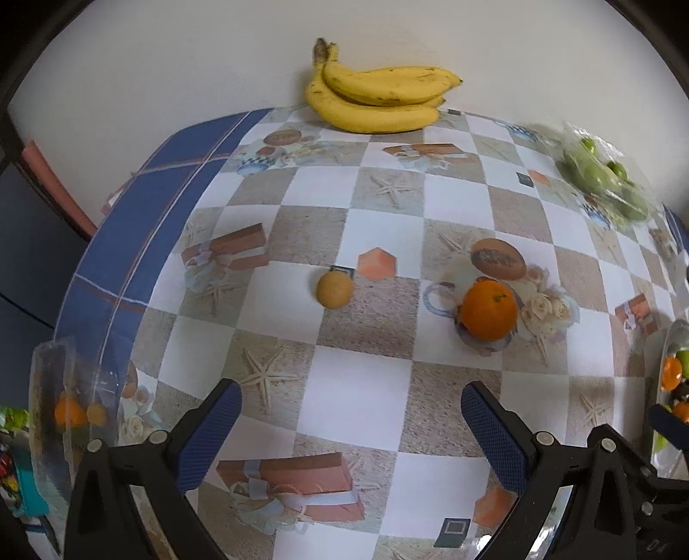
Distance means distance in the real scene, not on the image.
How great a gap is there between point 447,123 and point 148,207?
438 mm

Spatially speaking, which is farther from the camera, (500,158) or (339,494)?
(500,158)

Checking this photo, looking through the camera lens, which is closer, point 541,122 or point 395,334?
point 395,334

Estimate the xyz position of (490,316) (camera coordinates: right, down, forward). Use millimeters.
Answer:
(87, 8, 147)

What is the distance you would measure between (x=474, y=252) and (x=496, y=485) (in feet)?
0.590

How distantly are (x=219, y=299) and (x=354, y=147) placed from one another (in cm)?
22.1

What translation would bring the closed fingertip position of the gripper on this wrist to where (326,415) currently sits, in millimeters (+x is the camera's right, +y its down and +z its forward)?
(-14, 38, 30)

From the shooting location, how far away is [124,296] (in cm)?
21.8

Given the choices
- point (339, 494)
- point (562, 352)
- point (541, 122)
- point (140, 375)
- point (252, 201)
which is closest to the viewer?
point (339, 494)

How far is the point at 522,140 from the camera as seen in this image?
27.1 centimetres

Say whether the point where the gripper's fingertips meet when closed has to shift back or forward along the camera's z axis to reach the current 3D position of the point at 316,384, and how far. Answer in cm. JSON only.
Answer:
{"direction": "forward", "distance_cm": 3.9}

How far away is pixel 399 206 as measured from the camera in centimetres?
22.2

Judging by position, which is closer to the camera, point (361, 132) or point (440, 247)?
point (440, 247)

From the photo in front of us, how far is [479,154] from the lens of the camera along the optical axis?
25.3cm

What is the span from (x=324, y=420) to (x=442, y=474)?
86mm

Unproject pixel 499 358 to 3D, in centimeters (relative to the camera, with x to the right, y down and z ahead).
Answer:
(10.7, 3.9, 16.4)

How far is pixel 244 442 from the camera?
6.11 inches

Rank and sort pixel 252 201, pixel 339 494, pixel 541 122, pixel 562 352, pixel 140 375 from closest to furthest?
1. pixel 339 494
2. pixel 562 352
3. pixel 140 375
4. pixel 252 201
5. pixel 541 122

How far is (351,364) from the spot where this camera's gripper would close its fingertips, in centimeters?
4.3

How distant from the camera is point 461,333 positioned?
0.174 meters

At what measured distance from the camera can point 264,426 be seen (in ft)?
0.523

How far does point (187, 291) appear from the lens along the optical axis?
0.209m

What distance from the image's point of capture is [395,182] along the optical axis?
235 millimetres

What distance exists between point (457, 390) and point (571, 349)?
0.366 feet

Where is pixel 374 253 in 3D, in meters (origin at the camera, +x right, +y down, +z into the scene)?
(0.020, -0.040, 0.206)

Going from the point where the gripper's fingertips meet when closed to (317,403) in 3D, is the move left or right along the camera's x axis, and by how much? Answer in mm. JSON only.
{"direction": "left", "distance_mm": 20}

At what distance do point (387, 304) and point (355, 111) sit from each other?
0.801ft
